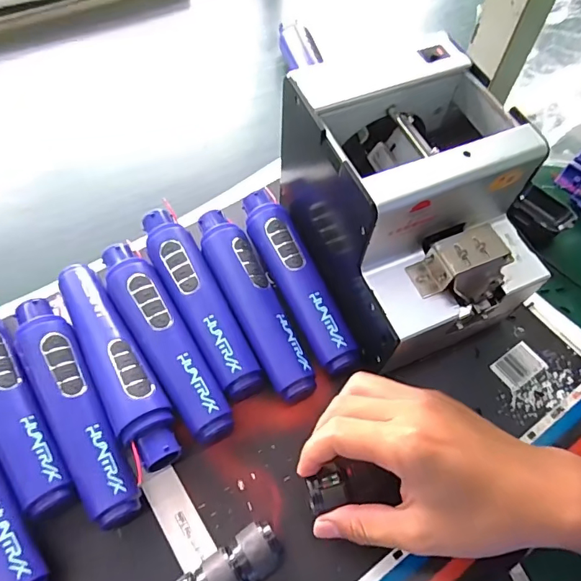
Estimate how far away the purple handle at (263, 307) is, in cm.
36.6
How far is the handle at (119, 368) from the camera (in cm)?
34.0
